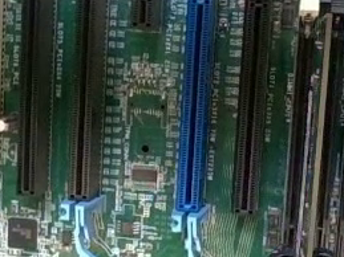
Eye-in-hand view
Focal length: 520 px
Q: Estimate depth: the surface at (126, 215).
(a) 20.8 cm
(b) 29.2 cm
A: a
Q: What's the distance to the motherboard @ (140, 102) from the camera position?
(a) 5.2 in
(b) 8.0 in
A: b
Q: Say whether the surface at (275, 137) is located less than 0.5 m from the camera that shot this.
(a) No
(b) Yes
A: b
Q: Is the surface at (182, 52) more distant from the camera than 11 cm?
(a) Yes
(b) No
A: a
